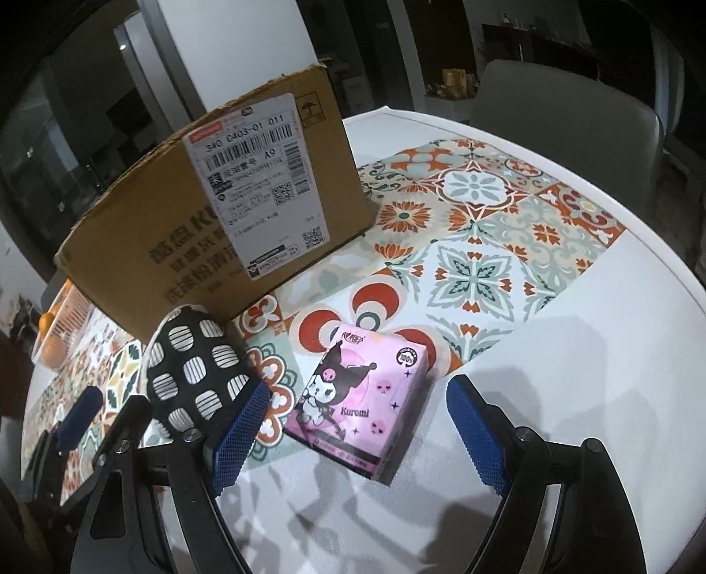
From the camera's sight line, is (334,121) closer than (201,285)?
Yes

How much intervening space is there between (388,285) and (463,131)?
32.9cm

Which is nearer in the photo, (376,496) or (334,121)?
(376,496)

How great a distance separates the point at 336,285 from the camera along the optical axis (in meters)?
0.211

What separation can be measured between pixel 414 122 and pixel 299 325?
441mm

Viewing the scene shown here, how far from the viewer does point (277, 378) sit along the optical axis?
0.174 metres

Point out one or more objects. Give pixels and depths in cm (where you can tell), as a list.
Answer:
- pink Kuromi tissue pack [362, 398]: 12.4 cm
- pouch [194, 367]: 14.9 cm
- round table [618, 398]

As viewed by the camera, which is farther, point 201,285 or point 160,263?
point 201,285

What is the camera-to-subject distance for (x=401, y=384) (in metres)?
0.124

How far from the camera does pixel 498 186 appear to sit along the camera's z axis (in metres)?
0.240

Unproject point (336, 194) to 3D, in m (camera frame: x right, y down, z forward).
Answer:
(-0.016, -0.085, 0.199)

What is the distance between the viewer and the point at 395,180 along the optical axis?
11.34 inches

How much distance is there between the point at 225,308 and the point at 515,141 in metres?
0.473

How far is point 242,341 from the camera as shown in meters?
0.202

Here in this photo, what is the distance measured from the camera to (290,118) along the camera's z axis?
140mm

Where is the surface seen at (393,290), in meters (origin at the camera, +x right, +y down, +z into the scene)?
(0.026, -0.010, 0.194)

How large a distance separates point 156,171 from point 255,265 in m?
0.106

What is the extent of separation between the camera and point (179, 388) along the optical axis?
141mm
